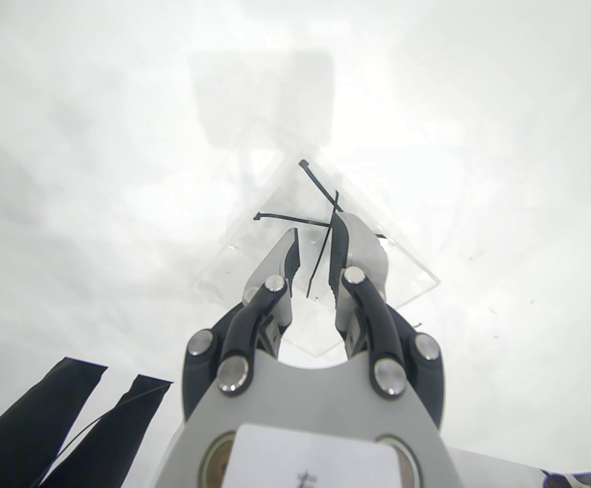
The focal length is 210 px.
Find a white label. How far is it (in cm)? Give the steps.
Pixel: (268, 456)
Endpoints: (230, 455), (396, 455)
Size in the image = 396 - 230 = 166 px
Physical size ~ 3.7 cm
Distance = focal length * physical size / size in the image = 210 * 3.7 / 166 = 4.7 cm
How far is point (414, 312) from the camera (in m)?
0.173
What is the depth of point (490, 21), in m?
0.088
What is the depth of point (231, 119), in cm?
10.7
